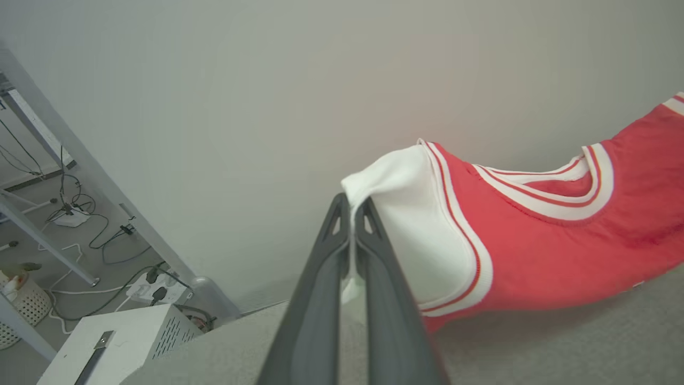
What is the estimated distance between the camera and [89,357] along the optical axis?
1.658 feet

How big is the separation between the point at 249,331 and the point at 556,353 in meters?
0.311

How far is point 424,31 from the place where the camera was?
0.356 metres

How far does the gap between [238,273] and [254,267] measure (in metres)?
0.039

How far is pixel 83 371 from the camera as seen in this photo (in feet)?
1.578

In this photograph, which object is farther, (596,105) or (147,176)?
(596,105)

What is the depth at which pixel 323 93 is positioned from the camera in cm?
37.6

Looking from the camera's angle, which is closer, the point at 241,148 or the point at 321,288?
the point at 321,288

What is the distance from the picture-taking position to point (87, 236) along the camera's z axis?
1214 millimetres

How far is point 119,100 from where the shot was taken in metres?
0.331

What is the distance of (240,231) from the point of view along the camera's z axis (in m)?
0.486

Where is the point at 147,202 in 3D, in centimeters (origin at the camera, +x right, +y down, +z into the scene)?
(-31.9, 3.0, 41.9)

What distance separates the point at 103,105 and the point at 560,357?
1.869 ft

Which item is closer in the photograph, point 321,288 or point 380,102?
point 321,288

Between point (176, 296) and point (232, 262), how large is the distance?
403mm

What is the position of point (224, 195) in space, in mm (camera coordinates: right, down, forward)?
(-199, 20, 439)

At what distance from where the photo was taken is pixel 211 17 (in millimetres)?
302

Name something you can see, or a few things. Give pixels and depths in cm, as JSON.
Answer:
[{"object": "white box", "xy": [106, 342], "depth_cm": 53.1}, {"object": "pale wall", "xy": [267, 80], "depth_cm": 35.2}]
